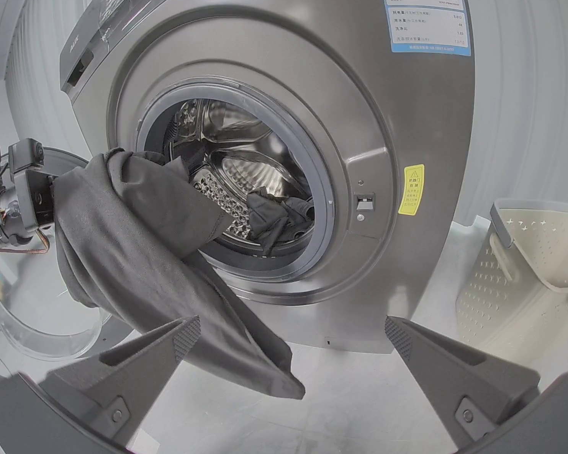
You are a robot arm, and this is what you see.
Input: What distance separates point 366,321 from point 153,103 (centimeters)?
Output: 48.0cm.
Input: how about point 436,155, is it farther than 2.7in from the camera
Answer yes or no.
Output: Yes.
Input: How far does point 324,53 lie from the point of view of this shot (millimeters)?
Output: 123mm.
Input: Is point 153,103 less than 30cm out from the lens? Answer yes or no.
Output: Yes.
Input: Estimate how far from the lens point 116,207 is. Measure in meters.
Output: 0.142m.
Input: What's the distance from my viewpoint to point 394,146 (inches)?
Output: 5.9in.
